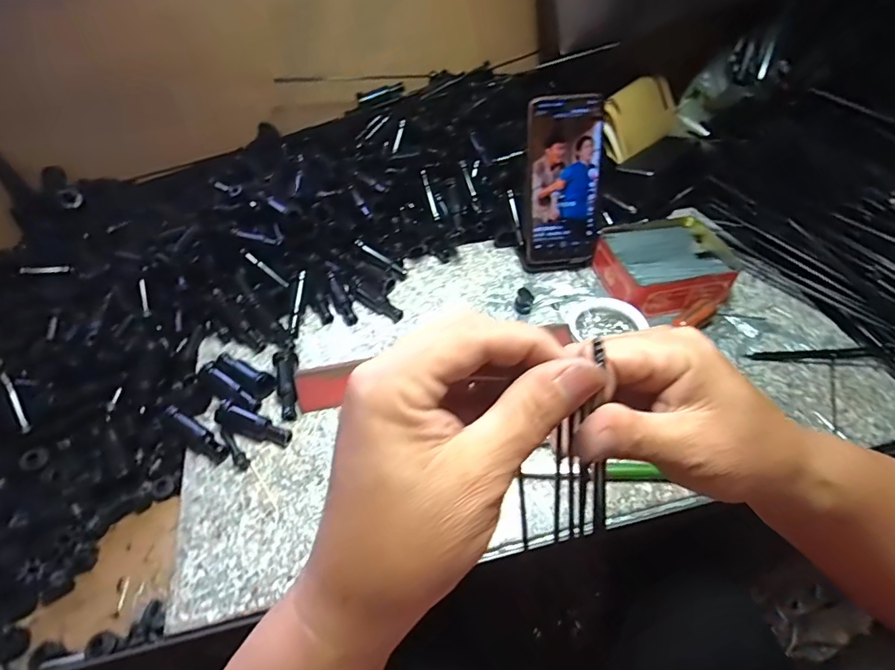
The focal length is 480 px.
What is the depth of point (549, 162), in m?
0.50
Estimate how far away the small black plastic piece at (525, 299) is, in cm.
51.3
